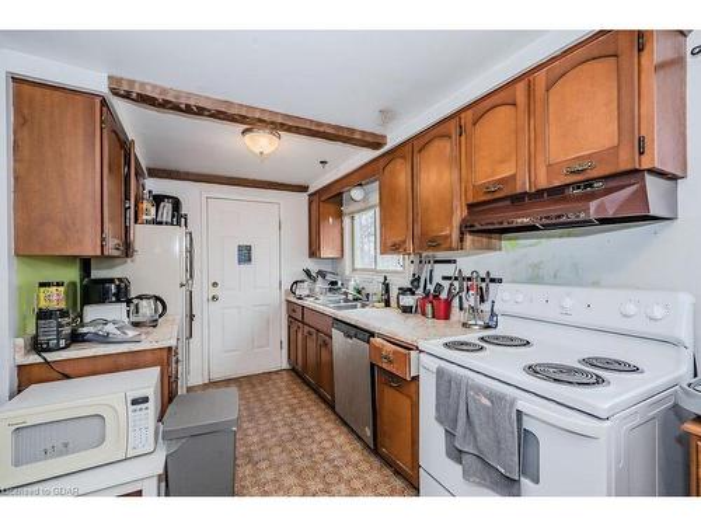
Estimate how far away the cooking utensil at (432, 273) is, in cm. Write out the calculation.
Edge pixels: (432, 258), (431, 286)
Real span ≈ 22.5 cm
Apparent span = √((432 - 431)² + (286 - 258)²) = 28 px
Focal length ≈ 320 px
Distance from the camera = focal length · real span / apparent span = 320 · 22.5 / 28 = 257.1 cm
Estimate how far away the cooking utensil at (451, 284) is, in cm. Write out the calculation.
Edge pixels: (455, 264), (451, 301)
Real span ≈ 26.5 cm
Apparent span = √((455 - 451)² + (301 - 264)²) = 37 px
Distance from the camera = focal length · real span / apparent span = 320 · 26.5 / 37 = 229.2 cm
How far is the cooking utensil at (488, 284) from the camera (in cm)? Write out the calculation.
Edge pixels: (488, 270), (487, 301)
Real span ≈ 19.7 cm
Apparent span = √((488 - 487)² + (301 - 270)²) = 31 px
Distance from the camera = focal length · real span / apparent span = 320 · 19.7 / 31 = 203.4 cm
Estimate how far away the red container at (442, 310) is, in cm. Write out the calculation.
Edge pixels: (442, 297), (442, 320)
Real span ≈ 16.3 cm
Apparent span = 320 - 297 = 23 px
Distance from the camera = focal length · real span / apparent span = 320 · 16.3 / 23 = 226.8 cm
